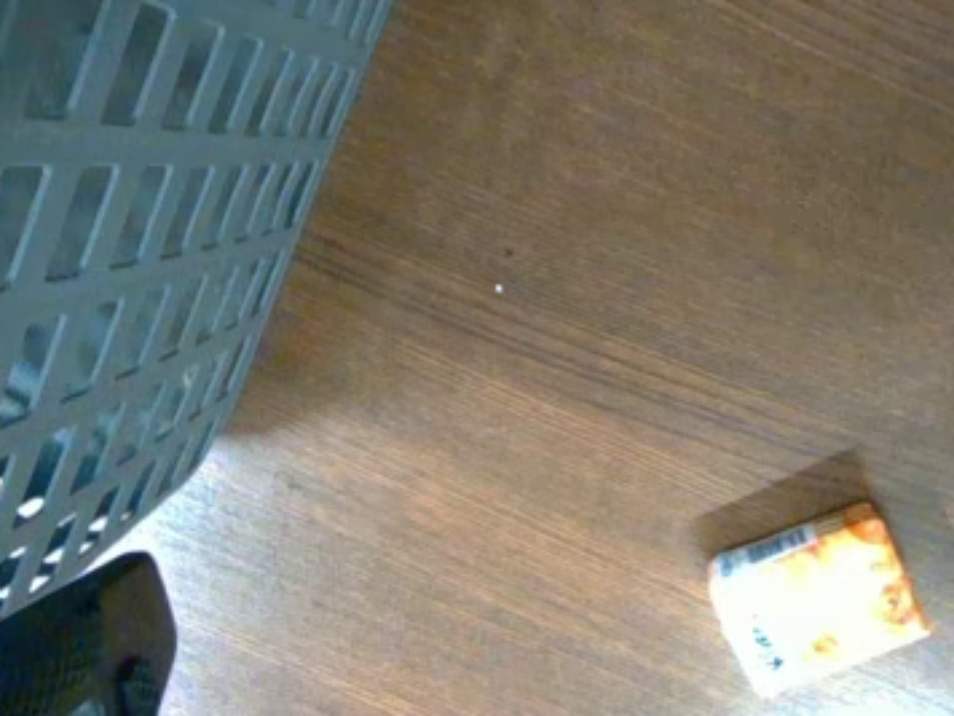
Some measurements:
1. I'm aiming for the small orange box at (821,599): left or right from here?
Right
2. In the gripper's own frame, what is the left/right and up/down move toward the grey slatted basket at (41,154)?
Left 10.6 centimetres and up 2.4 centimetres
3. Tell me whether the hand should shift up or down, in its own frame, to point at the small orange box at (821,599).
Down
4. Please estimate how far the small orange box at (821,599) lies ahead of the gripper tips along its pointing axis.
18.9 centimetres
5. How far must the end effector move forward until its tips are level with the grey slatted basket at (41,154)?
8.6 centimetres
